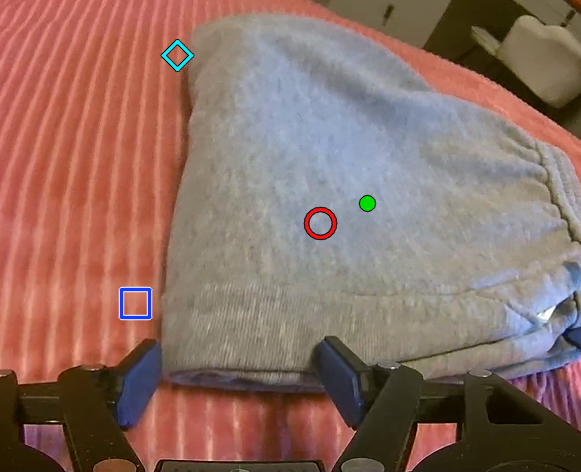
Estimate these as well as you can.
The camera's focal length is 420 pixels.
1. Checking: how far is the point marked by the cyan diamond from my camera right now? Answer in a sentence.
The point marked by the cyan diamond sits about 12 inches away.
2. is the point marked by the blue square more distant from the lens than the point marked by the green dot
no
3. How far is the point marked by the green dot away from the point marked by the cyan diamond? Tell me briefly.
roughly 7 inches
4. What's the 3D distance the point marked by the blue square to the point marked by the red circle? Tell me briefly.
Looks like 4 inches.
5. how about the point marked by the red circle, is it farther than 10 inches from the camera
no
